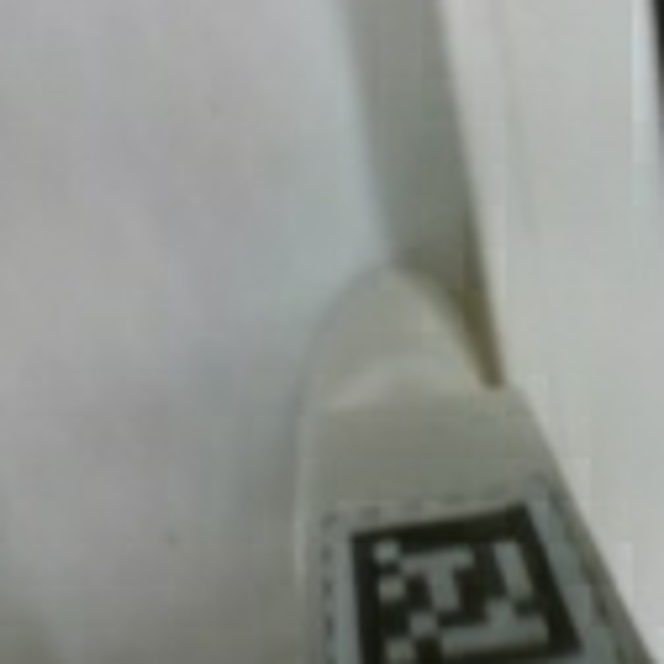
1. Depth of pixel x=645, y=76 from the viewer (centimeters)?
It's 11.2 cm away.
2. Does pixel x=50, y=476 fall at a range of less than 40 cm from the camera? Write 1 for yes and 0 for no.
1
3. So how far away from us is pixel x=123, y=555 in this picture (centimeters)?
Maybe 15.6 cm.
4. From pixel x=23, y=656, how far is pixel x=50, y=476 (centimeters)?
2.1 cm or so.
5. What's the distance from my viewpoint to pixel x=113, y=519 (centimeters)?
About 15.5 cm.
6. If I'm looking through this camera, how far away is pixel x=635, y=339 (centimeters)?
Roughly 11.9 cm.
